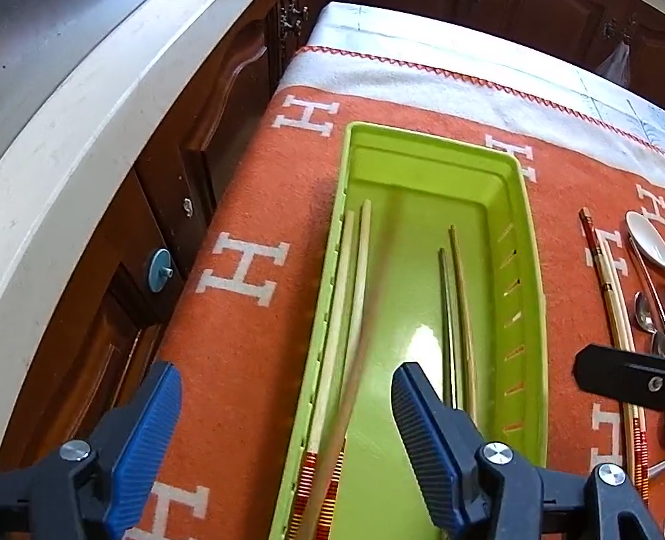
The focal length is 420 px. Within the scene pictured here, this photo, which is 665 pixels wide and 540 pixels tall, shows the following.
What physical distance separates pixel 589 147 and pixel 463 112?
0.463ft

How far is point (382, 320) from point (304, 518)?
0.116 metres

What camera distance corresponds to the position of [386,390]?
0.709ft

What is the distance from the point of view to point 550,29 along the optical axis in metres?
0.783

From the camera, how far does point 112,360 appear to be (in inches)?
10.70

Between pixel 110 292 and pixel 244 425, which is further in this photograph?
pixel 110 292

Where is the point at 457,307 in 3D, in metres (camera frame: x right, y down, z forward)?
(0.077, 0.022, 0.245)

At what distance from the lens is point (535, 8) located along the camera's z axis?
75.0 cm

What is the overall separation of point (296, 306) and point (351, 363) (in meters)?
0.046

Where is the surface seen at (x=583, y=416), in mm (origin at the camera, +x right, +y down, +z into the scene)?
(161, 91, 217)

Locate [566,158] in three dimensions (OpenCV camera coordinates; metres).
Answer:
(0.221, -0.101, 0.334)

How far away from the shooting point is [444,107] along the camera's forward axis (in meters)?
0.347

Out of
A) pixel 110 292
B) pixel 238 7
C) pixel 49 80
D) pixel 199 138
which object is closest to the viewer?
pixel 49 80

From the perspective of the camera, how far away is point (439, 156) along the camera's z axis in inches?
10.36

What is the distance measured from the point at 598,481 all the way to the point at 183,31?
0.950ft

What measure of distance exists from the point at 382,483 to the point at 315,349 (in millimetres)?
82

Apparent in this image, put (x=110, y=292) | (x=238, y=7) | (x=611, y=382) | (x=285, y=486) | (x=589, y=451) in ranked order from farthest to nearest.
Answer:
(x=238, y=7) > (x=110, y=292) > (x=589, y=451) > (x=285, y=486) > (x=611, y=382)

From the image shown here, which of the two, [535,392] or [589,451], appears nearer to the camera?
[535,392]

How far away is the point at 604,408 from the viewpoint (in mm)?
220

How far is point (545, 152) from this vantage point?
33.3cm

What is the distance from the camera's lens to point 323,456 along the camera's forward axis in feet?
0.628

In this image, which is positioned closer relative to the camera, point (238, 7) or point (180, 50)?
point (180, 50)

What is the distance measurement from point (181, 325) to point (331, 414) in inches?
3.84
